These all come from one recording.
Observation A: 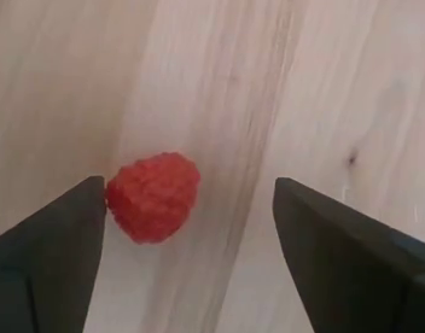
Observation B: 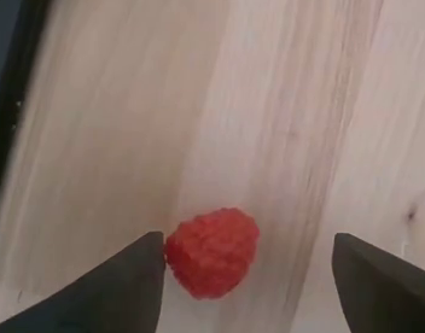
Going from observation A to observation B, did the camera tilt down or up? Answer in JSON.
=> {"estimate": "up"}
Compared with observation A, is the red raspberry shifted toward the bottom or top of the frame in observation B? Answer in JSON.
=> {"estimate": "bottom"}
